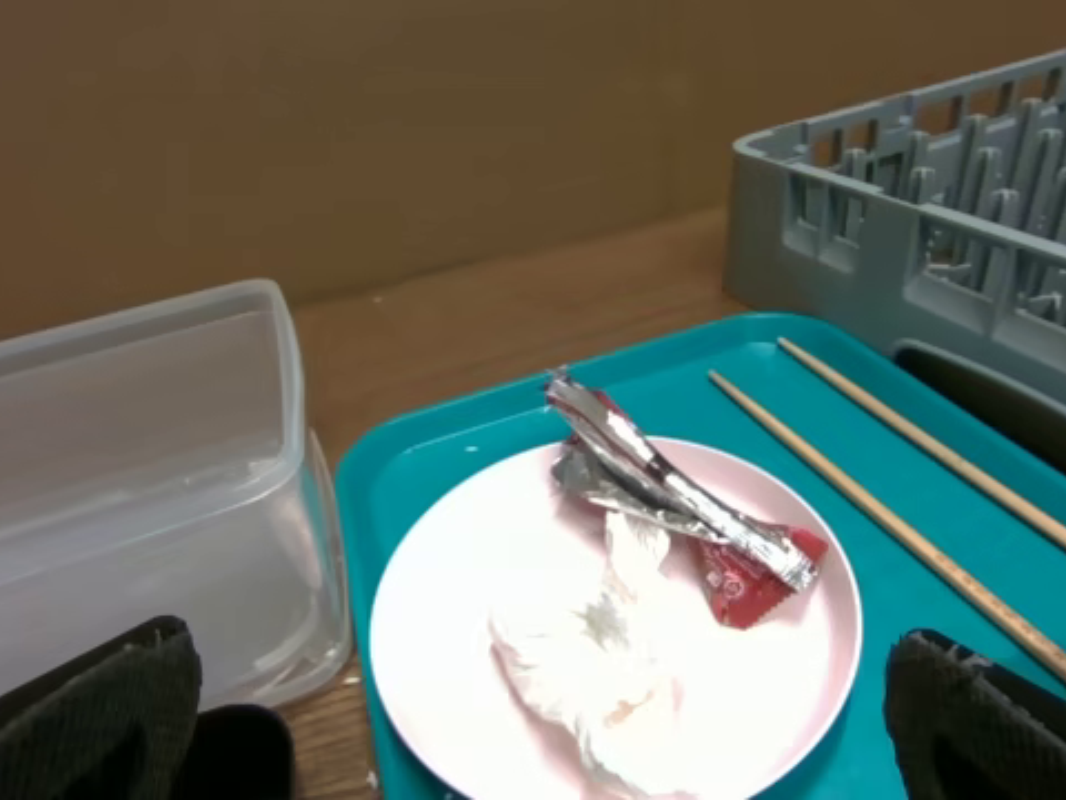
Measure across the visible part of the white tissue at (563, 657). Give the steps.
Real size ≈ 5.9 cm
Edges: (500, 661), (655, 653)
Apparent size = sqrt((655 - 500)^2 + (661 - 653)^2) = 155 px
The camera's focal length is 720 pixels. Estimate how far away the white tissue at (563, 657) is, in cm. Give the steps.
Depth = focal length * real size / apparent size = 720 * 5.9 / 155 = 27.4 cm
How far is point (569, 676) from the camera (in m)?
0.268
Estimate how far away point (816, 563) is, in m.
0.280
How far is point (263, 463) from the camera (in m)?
0.402
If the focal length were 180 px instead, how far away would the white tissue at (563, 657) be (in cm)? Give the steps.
Depth = focal length * real size / apparent size = 180 * 5.9 / 155 = 6.9 cm
